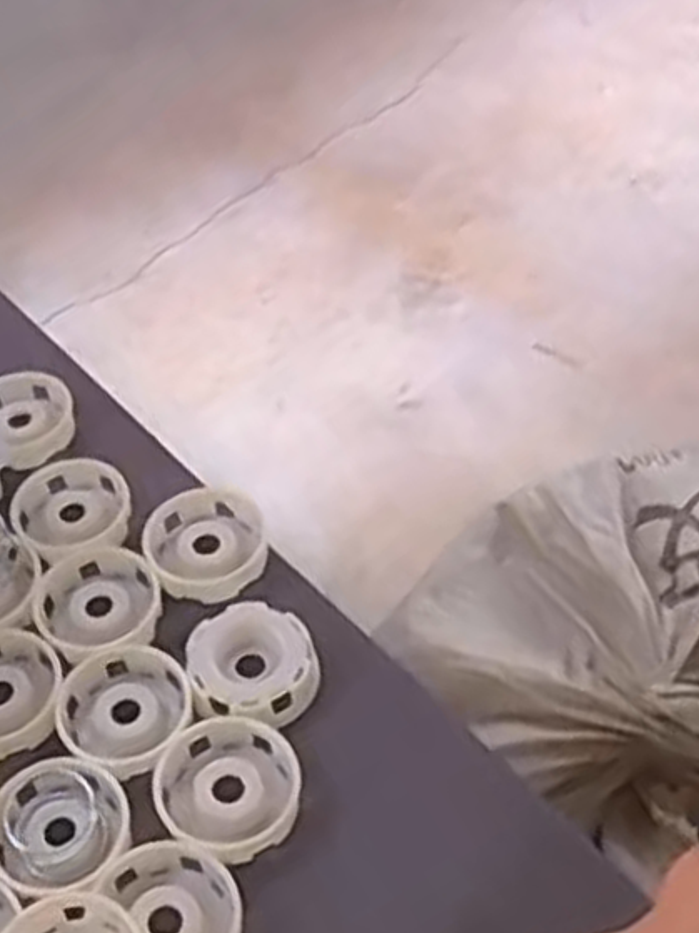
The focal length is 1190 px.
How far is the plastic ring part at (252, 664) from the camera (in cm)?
58.7
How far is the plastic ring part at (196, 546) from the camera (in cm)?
64.0
